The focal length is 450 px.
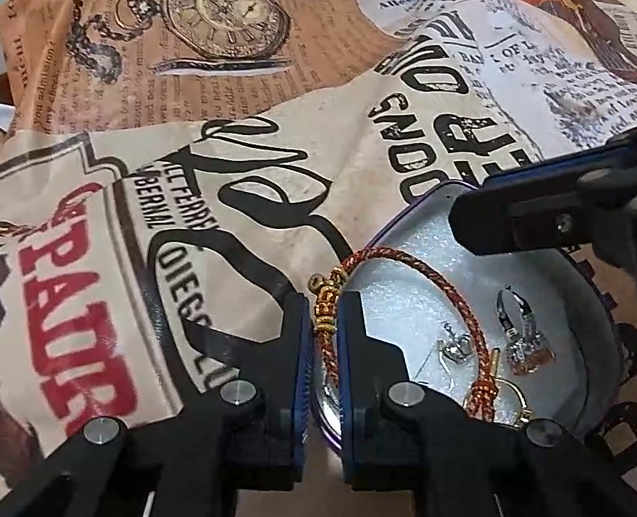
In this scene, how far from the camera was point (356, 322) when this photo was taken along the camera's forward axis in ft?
0.370

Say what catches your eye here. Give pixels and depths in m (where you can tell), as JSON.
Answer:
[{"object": "jewelled ring", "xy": [526, 344]}, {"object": "purple-rimmed silver tin", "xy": [591, 308], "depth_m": 0.128}, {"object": "red-gold braided bracelet", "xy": [428, 268]}]

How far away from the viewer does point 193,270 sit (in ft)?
0.556

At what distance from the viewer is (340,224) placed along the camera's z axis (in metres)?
0.178

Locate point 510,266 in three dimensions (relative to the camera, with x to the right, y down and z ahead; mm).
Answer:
(64, 4, 140)

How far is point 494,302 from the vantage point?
0.138m

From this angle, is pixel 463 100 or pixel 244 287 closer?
pixel 244 287

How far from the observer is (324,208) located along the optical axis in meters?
0.183

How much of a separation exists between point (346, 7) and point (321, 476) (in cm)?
46.0

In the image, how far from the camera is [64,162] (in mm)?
295

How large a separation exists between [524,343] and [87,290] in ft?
0.532

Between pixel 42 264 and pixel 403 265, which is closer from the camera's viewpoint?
pixel 403 265

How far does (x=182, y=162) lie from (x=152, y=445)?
0.189 meters

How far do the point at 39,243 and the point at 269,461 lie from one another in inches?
6.33

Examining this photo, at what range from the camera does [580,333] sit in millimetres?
129

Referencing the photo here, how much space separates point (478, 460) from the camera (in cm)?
6.6

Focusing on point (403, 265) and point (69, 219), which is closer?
point (403, 265)

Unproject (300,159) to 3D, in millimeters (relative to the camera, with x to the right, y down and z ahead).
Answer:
(-10, -51, 229)
